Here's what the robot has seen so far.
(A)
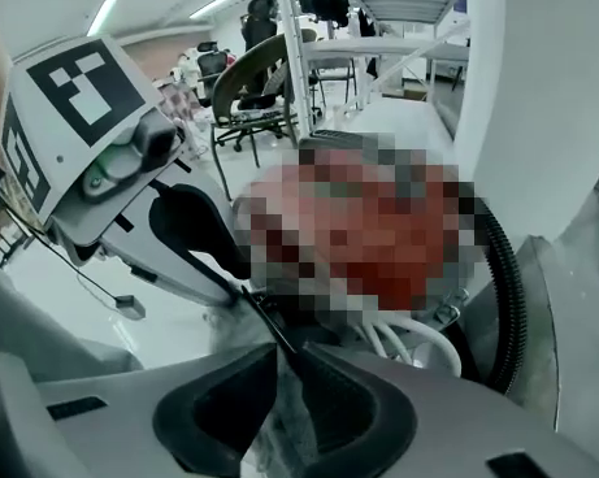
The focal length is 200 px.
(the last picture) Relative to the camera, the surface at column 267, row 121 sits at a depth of 70.8 cm.
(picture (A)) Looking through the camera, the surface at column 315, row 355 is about 9.1 cm away.
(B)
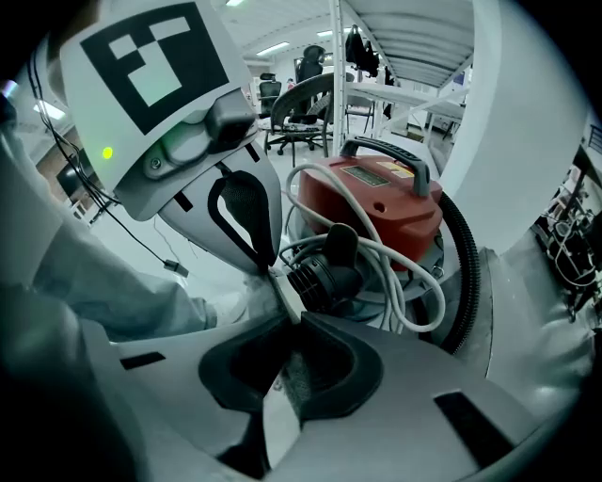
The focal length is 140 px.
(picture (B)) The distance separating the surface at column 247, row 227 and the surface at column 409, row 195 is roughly 19.1 cm.
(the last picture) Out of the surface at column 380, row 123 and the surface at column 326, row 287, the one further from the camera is the surface at column 380, row 123.
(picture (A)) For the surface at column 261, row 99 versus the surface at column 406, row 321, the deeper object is the surface at column 261, row 99.
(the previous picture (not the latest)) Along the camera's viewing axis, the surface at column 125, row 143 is 9.2 cm out.
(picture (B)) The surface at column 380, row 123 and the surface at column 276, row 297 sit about 272.7 cm from each other.
